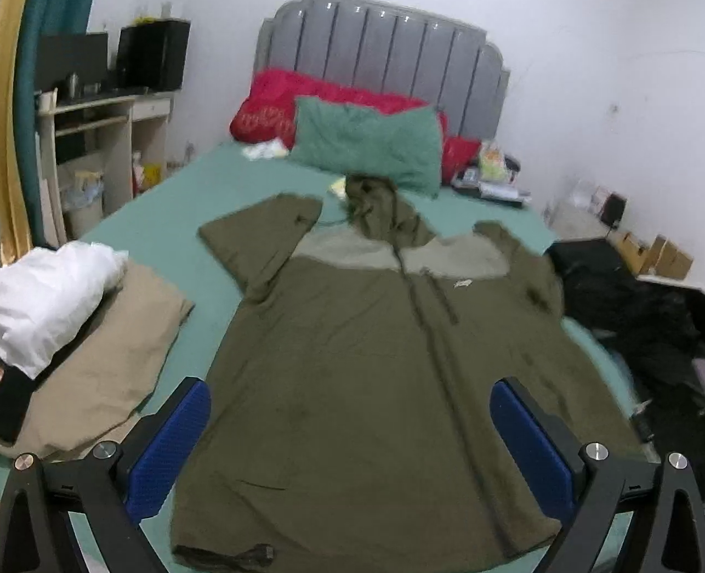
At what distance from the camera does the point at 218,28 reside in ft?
4.487

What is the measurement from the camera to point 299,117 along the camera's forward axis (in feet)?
4.237

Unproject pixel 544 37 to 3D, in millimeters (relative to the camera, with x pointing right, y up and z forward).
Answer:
(1183, 1521, 1394)

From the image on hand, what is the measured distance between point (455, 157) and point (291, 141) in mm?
704

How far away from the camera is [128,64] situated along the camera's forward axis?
123.3 centimetres

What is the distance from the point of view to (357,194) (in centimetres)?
84.8

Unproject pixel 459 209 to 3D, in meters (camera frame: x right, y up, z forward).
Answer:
(0.378, 0.271, 1.130)

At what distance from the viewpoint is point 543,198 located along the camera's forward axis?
79.32 inches

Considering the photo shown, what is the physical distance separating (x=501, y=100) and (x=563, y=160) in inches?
25.57

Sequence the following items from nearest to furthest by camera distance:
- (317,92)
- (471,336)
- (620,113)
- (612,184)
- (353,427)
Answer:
(353,427)
(471,336)
(317,92)
(620,113)
(612,184)

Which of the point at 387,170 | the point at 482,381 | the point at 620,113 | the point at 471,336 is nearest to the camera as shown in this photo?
the point at 482,381

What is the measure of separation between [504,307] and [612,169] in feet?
7.394

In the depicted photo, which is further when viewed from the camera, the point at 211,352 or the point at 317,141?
the point at 317,141

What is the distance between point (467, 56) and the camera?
1.475 m

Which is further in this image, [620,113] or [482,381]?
[620,113]

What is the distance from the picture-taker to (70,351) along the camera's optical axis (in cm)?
28.8

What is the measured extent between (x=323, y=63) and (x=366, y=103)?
0.437m

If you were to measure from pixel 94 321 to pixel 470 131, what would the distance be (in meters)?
1.961

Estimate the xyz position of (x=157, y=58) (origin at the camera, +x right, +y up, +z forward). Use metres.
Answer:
(-1.003, 1.162, 1.224)

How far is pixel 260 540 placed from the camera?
22.8 cm

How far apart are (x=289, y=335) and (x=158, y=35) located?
5.812 ft

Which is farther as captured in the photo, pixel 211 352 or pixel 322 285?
pixel 322 285

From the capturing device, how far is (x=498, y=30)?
1403 millimetres
